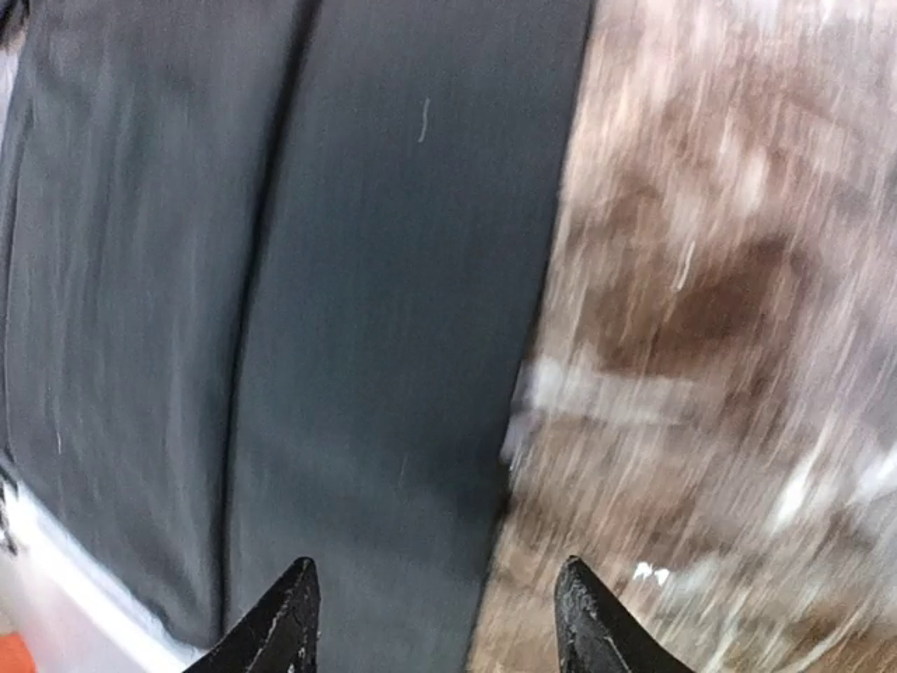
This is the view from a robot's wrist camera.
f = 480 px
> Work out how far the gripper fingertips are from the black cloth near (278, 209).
~12 centimeters
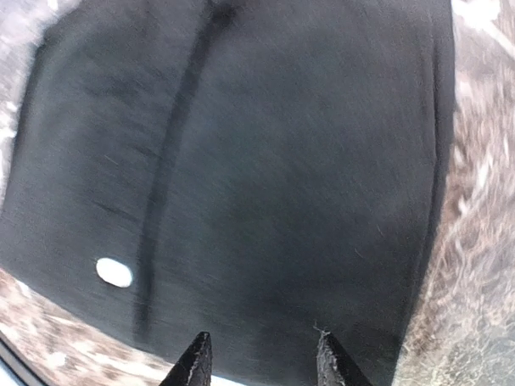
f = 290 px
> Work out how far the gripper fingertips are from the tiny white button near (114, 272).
~10 centimeters
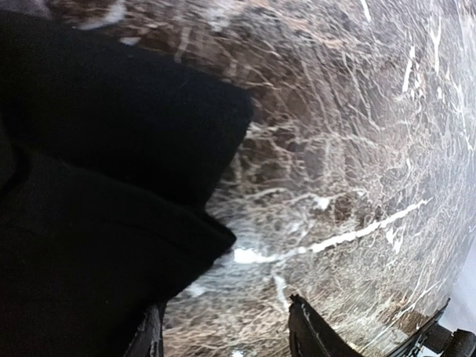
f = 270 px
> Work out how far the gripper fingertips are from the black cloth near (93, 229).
~6 centimeters
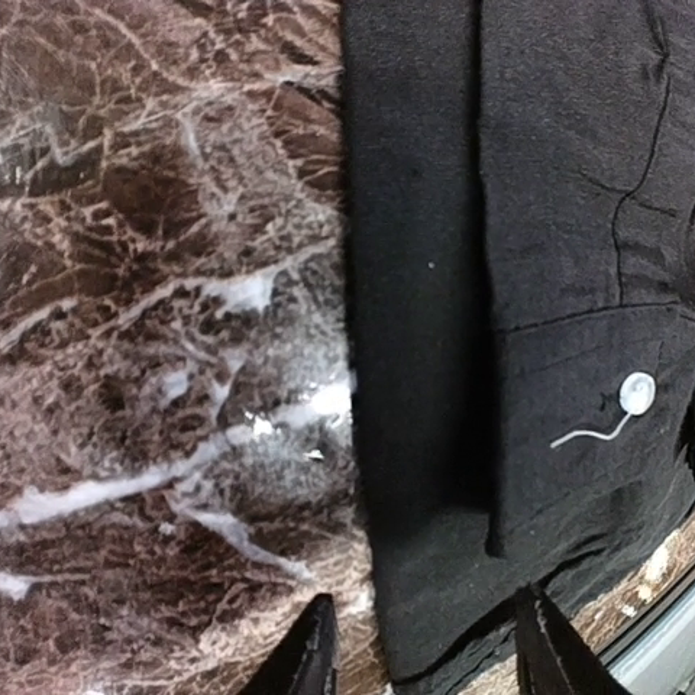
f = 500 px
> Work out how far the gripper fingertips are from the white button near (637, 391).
~8 centimeters
